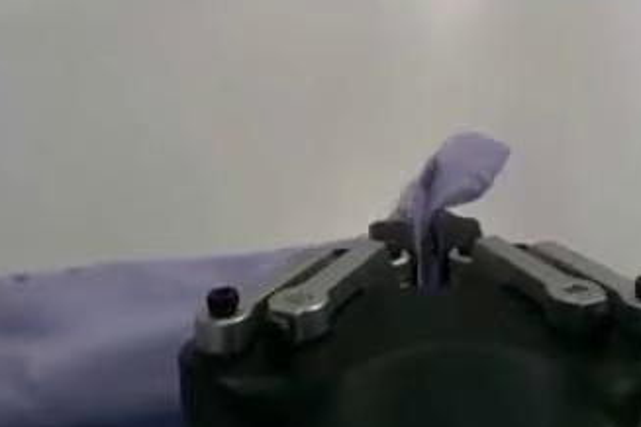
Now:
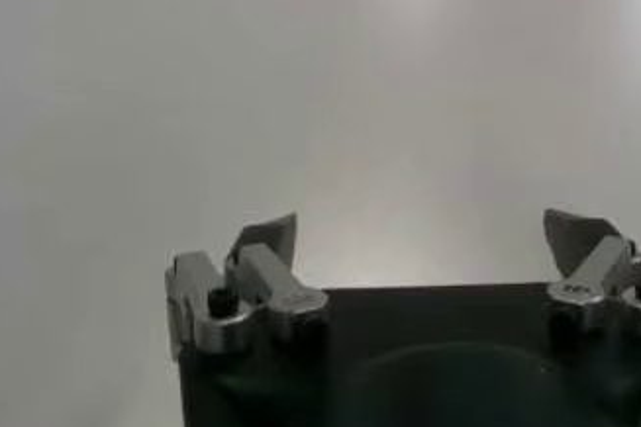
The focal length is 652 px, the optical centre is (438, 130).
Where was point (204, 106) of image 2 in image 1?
[198, 175]
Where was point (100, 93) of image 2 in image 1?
[96, 159]
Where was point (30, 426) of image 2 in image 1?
out of view
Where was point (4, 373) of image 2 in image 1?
out of view
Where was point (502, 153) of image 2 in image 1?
[503, 234]
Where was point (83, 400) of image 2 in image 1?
out of view
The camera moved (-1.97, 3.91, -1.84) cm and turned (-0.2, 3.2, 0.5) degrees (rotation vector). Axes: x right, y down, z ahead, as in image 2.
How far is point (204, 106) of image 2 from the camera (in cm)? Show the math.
In image 1: (198, 175)
Lens distortion: small
Corrected for the turn = (198, 175) rotated by (0.2, -3.2, -0.5) degrees = (156, 176)
Disparity in y = 176 - 106 = 70 px
Pixels from centre = 176 - 130 = 46 px
Depth = (focal length × move down - pixels from centre × move ahead) / disparity = (652 × 3.91 - 46 × (-1.84)) / 70 = (2549.32 - (-84.64)) / 70 = 2633.96 / 70 = 37.6 cm
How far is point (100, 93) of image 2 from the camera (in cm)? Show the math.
In image 1: (96, 159)
Lens distortion: small
Corrected for the turn = (96, 159) rotated by (0.2, -3.2, -0.5) degrees = (48, 161)
Disparity in y = 161 - 93 = 68 px
Pixels from centre = 161 - 130 = 31 px
Depth = (focal length × move down - pixels from centre × move ahead) / disparity = (652 × 3.91 - 31 × (-1.84)) / 68 = (2549.32 - (-57.04)) / 68 = 2606.36 / 68 = 38.3 cm
